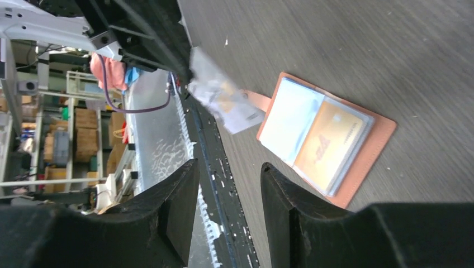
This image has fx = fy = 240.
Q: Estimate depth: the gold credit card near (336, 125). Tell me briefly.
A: Maybe 25.2 cm.
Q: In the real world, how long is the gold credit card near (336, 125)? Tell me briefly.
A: 8.7 cm, roughly.
